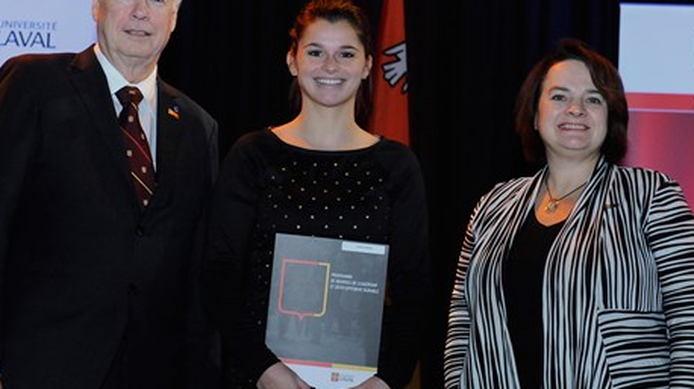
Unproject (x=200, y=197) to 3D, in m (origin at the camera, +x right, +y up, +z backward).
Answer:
(-0.43, -0.01, -3.12)

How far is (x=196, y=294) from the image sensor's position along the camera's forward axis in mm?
3111

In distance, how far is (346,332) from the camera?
2968mm

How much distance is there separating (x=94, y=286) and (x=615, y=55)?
11.8 ft

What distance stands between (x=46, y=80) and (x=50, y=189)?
30cm

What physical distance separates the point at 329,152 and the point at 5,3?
250 centimetres

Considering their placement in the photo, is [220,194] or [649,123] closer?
[220,194]

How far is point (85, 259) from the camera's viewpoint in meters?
2.82

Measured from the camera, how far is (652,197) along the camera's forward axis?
2892 millimetres

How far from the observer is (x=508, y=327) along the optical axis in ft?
9.74

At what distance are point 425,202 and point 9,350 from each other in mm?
1238

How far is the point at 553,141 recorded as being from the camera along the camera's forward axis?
312 centimetres

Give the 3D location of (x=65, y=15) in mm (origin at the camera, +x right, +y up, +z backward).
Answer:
(-1303, 829, -4925)

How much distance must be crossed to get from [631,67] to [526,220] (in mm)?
2126

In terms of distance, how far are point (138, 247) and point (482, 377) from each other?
3.34ft

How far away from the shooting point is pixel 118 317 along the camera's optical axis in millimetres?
2861

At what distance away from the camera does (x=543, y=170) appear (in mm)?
3284

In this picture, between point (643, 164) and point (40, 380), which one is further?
point (643, 164)

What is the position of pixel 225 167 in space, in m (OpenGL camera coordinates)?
(-0.36, 0.08, -3.12)

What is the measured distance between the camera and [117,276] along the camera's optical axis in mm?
2854
